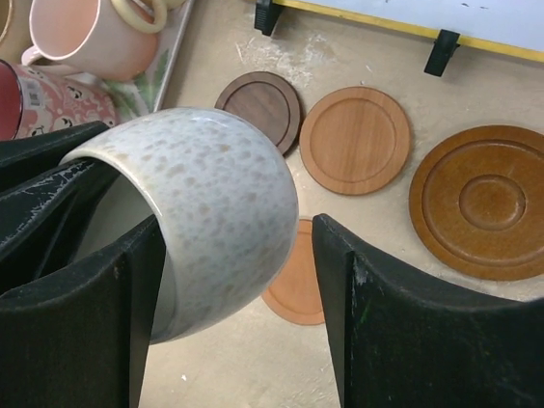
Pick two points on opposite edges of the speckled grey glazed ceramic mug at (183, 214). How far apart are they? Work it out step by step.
Physical size ≈ 8.3 cm
Edge pixels: (136, 119), (233, 313)
Size in pixels = √((233 - 136)² + (313 - 119)²) = 217 px
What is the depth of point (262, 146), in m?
0.156
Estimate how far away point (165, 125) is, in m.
0.140
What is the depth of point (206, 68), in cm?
38.0
